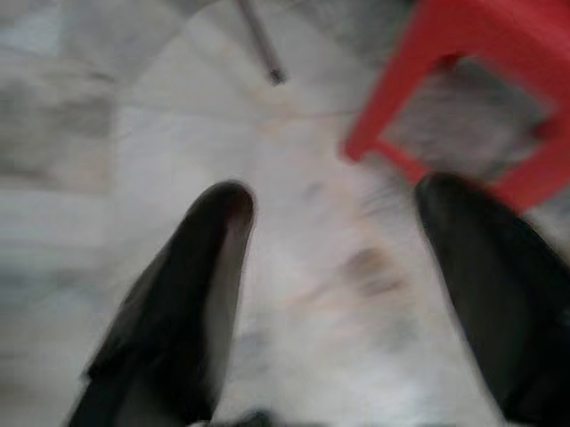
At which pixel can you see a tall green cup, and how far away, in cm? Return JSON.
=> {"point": null, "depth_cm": null}
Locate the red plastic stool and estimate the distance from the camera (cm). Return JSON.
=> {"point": [512, 36], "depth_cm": 33.1}
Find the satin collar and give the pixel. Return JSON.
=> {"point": null}
